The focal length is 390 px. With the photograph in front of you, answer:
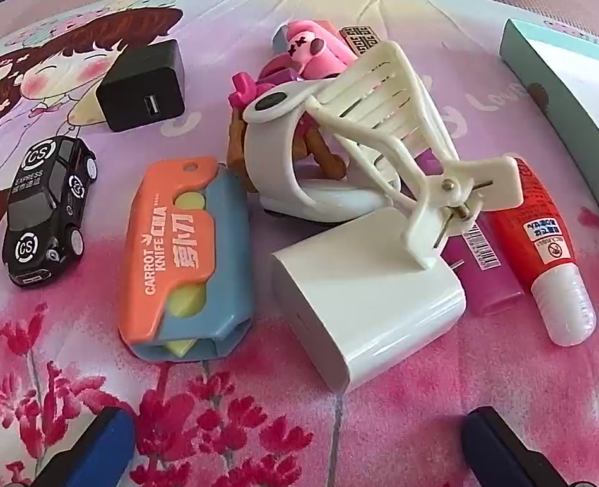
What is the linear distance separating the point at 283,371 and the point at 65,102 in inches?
8.98

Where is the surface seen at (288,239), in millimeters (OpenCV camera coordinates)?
(-4, -1, 136)

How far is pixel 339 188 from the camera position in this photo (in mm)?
121

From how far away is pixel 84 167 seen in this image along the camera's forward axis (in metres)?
0.152

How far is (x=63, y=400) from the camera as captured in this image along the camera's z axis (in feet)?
0.329

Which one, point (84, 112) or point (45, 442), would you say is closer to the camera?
point (45, 442)

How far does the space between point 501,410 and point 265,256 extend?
0.091 meters

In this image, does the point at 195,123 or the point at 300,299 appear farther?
the point at 195,123

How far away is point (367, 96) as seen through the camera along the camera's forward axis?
0.317ft

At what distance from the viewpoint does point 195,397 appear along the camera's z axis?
0.335ft

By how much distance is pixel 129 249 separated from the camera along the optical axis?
0.113 meters

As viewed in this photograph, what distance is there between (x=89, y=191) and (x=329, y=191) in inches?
4.41

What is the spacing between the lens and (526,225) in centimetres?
12.0

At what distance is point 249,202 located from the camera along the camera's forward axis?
0.147 m

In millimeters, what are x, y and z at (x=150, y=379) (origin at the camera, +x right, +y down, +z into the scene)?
(-45, 40, 105)

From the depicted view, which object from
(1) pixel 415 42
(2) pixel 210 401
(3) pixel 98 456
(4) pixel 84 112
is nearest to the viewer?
(3) pixel 98 456

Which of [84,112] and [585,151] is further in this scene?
[84,112]

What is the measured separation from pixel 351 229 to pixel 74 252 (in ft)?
0.333

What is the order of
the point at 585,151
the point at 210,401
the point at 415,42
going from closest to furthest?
the point at 210,401 → the point at 585,151 → the point at 415,42

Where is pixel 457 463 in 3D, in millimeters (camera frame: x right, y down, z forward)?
(44, 59, 88)

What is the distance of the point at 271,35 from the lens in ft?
0.781

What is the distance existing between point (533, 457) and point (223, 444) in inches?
3.17

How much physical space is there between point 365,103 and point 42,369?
0.130 m
